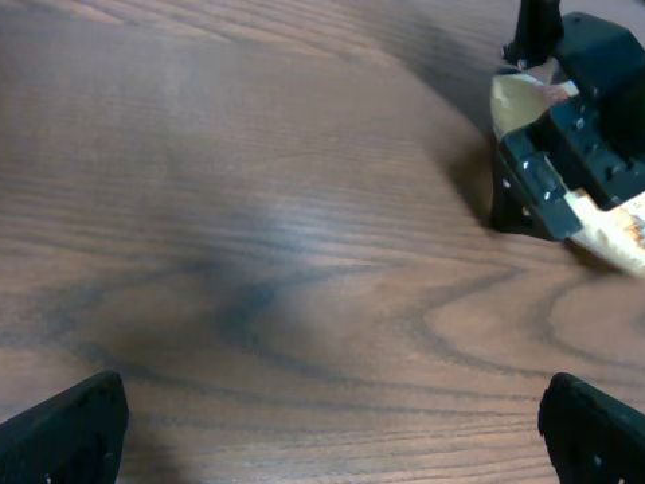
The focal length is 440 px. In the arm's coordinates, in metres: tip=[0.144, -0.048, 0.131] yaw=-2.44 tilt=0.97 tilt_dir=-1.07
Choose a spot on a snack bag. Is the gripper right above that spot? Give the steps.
Snack bag: at (640, 235)
Going straight down, the gripper lands at: (245, 436)
Gap right in the picture ~ 0.247 m
Gap up in the picture ~ 0.129 m
Picture right, in the arm's axes = (cos(yaw), sin(yaw)) = (cos(-2.44), sin(-2.44)) = (-0.764, -0.645)
Picture up, in the arm's axes = (-sin(yaw), cos(yaw)) = (0.645, -0.764)
Move = gap right * picture right + gap up * picture up = 0.247 * (-0.764, -0.645) + 0.129 * (0.645, -0.764) = (-0.106, -0.258) m
Target = tip + move = (0.144, -0.048) + (-0.106, -0.258) = (0.038, -0.306) m
Distance to move = sqrt((-0.106)**2 + (-0.258)**2) = 0.279 m
Lined up (within 0.02 m)? 0.279 >= 0.02, so no
